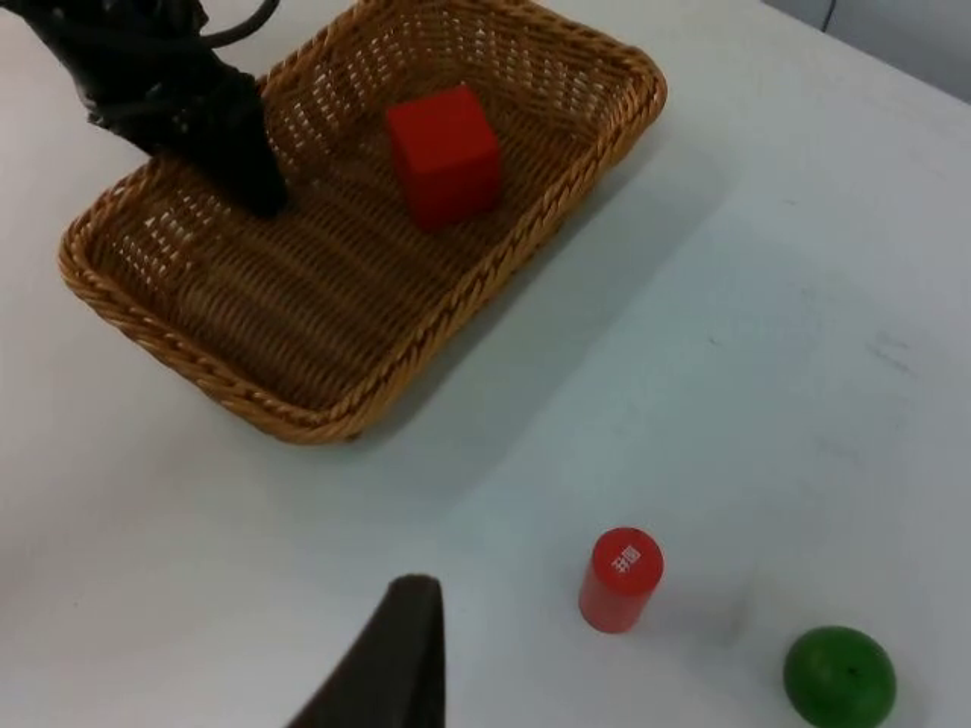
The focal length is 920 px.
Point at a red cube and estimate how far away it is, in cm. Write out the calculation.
Pixel: (443, 137)
Opposite edges: (428, 97), (466, 217)
Size in pixels = √((466 - 428)² + (217 - 97)²) = 126 px
Real size ≈ 6.5 cm
Depth = focal length × real size / size in pixels = 920 × 6.5 / 126 = 47.5 cm
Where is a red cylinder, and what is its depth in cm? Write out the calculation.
Pixel: (625, 569)
Opposite edges: (589, 564), (650, 595)
Size in pixels = √((650 - 589)² + (595 - 564)²) = 68 px
Real size ≈ 2.6 cm
Depth = focal length × real size / size in pixels = 920 × 2.6 / 68 = 35.2 cm
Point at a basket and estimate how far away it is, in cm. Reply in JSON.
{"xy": [301, 317], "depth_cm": 48.7}
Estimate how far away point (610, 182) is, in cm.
54.7
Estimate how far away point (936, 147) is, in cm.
55.7
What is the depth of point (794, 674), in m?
0.382
